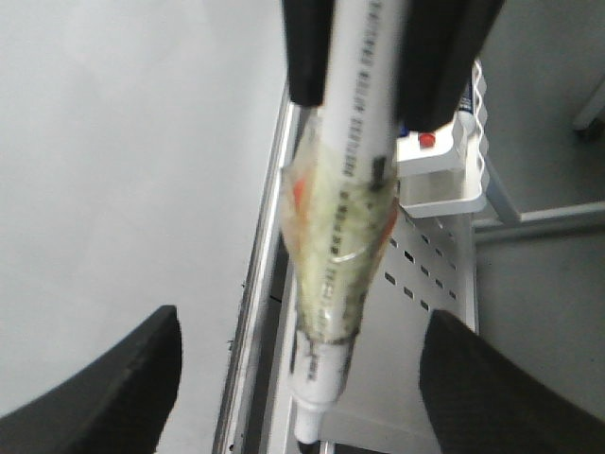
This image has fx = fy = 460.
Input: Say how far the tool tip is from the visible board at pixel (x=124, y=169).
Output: Around 5.6 in, I'd say.
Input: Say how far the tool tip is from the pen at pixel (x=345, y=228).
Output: Around 1.6 in, I'd say.
